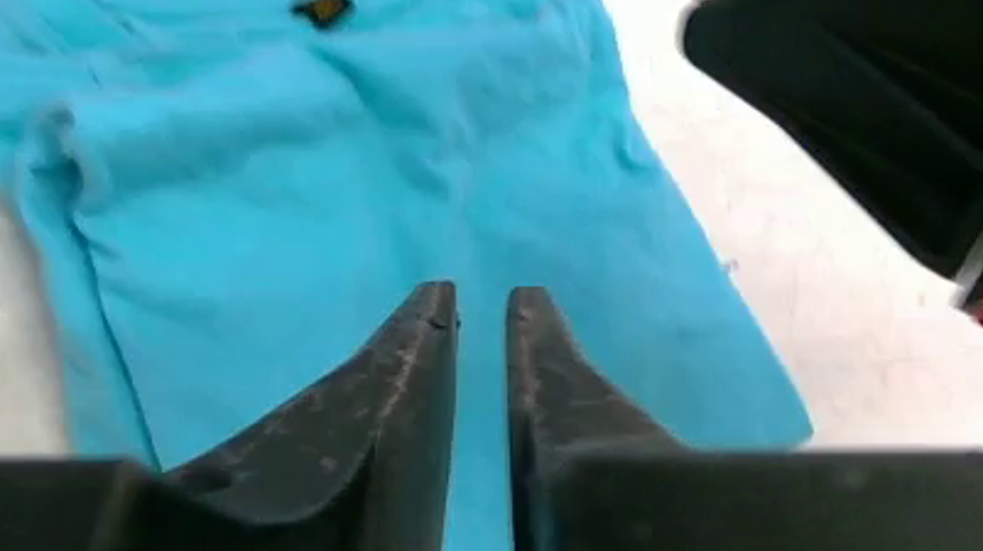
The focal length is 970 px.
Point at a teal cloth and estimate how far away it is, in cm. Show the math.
Pixel: (236, 177)
Edges: (65, 376), (630, 115)
Apparent size = √((630 - 65)² + (376 - 115)²) = 622 px
True size ≈ 20.3 cm
Depth = focal length · true size / apparent size = 970 · 20.3 / 622 = 31.7 cm
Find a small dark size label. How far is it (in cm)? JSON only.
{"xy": [324, 6], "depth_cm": 35.4}
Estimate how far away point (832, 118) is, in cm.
18.6
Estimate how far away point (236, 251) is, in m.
0.293
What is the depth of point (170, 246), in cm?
28.1
